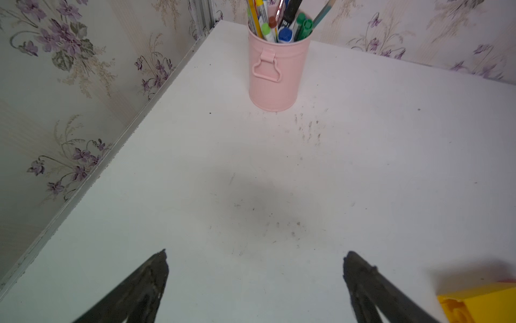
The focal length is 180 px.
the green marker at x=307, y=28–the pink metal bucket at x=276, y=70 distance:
58 mm
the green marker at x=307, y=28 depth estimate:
222 mm
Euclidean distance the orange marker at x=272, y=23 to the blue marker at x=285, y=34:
20 mm
